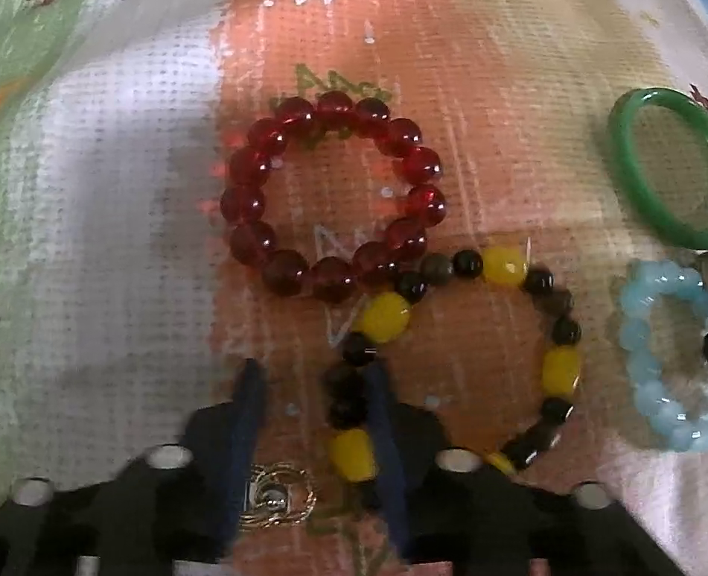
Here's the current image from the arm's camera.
> How much more distant from the viewpoint is the spot at 227,61 than the spot at 42,322, in cm?
Something like 3.6 cm.
> How much more distant from the viewpoint is the spot at 126,36 than the spot at 348,418, in cm?
Something like 3.5 cm.
> Is the gap between the camera and the spot at 315,121 smaller than 36 cm?
Yes
> Tell me how far into the scene the spot at 354,167 sits, measured from the camera. Give it in cm.
That's 14.4 cm.
> In this picture, how far from the camera is the spot at 294,311, in cm?
Depth: 12.8 cm.
